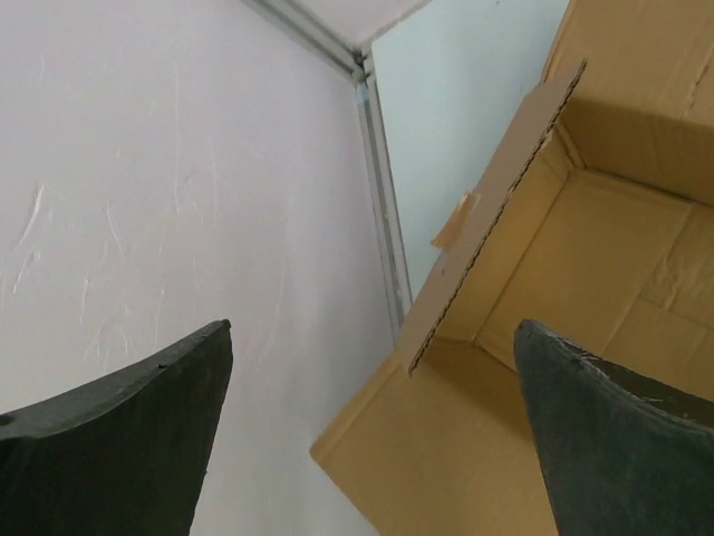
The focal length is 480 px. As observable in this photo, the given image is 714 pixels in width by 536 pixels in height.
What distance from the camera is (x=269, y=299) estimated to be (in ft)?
1.45

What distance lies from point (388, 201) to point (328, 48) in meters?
0.23

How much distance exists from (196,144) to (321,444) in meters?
0.28

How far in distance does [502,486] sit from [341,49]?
570 mm

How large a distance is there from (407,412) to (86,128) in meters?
0.30

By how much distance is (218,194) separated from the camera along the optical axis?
0.43 meters

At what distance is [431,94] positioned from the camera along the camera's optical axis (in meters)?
0.55

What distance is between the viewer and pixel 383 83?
60.0 cm

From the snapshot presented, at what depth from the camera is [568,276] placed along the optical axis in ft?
1.32

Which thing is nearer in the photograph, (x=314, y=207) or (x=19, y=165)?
(x=19, y=165)

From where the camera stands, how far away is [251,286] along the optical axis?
0.43 m

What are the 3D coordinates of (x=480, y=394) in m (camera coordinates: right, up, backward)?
(0.087, -0.089, -0.335)

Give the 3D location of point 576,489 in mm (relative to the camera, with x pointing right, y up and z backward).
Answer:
(48, -48, -102)

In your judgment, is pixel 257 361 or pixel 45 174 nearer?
pixel 45 174

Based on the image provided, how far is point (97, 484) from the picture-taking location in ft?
0.26

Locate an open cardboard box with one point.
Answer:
[615, 257]

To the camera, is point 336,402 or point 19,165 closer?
point 19,165

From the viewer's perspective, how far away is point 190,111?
0.43 m
